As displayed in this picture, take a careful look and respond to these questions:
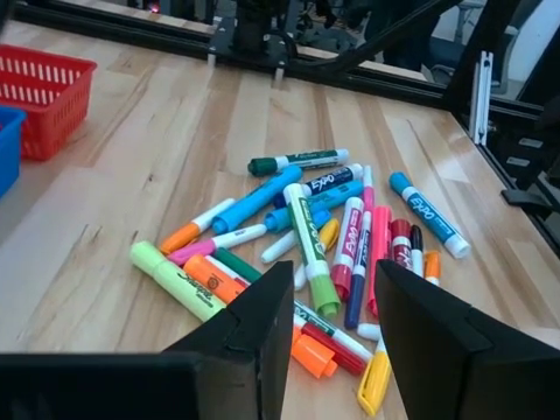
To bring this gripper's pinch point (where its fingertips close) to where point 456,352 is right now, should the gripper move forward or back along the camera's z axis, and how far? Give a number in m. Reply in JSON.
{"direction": "back", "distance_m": 0.048}

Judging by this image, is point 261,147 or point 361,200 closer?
point 361,200

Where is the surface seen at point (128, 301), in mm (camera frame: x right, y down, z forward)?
(-99, 60, 254)

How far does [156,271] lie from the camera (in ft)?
0.853

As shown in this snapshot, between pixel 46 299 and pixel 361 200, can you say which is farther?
pixel 361 200

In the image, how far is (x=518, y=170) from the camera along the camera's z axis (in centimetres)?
70.5

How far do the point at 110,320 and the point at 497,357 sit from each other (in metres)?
0.238

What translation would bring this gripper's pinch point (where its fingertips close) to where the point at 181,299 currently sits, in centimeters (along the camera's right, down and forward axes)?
(-8.1, 3.8, 14.2)

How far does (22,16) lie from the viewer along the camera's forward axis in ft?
1.886

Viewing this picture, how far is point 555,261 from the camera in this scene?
37.2 centimetres

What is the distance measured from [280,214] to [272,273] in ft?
0.758

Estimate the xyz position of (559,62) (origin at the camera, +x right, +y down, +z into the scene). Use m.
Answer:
(1.871, -0.990, 2.404)

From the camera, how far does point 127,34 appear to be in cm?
58.4

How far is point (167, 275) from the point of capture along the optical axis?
25.6 cm

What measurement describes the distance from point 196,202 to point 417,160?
295mm

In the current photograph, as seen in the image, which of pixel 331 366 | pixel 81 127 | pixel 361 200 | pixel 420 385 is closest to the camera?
pixel 420 385

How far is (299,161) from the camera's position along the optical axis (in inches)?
15.71

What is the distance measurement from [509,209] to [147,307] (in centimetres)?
40.9

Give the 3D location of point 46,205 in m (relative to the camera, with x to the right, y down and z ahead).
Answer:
(-0.183, -0.003, 0.306)

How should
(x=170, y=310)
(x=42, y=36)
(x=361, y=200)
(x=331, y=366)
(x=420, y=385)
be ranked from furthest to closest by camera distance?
(x=42, y=36)
(x=361, y=200)
(x=170, y=310)
(x=331, y=366)
(x=420, y=385)

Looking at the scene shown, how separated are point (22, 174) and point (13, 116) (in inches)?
2.18

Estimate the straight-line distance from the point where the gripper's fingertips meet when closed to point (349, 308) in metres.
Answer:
0.173

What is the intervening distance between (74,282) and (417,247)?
27.0 centimetres

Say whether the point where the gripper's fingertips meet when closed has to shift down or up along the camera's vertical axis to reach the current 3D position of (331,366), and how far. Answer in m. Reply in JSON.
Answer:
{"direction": "down", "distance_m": 0.077}

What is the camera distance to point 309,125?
1.633 feet

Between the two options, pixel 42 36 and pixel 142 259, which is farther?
pixel 42 36

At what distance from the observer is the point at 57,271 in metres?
0.263
